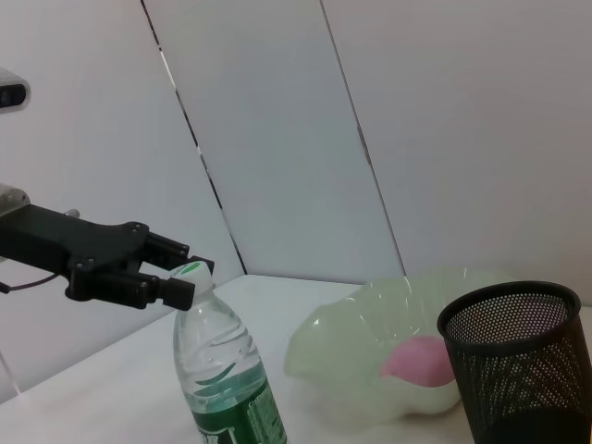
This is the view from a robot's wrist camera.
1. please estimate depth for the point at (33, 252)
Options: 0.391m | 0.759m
0.391m
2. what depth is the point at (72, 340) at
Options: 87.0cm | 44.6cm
87.0cm
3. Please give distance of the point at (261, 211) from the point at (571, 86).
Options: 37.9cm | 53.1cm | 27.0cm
53.1cm
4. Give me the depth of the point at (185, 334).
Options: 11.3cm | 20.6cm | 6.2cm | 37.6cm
37.6cm
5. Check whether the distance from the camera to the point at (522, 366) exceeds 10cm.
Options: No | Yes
Yes
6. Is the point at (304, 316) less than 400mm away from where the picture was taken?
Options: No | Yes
No
